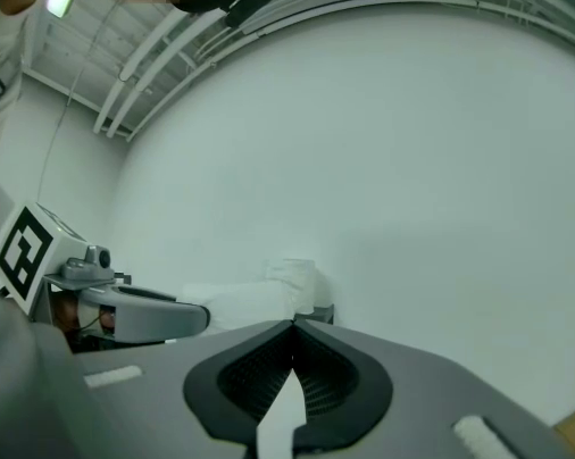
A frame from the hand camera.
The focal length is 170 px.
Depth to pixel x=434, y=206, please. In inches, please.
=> 11.4
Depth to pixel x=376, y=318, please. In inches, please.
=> 11.5
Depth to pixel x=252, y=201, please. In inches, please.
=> 19.0
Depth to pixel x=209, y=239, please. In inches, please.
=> 20.8
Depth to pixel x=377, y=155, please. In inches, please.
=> 14.3
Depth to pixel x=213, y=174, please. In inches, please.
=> 23.6
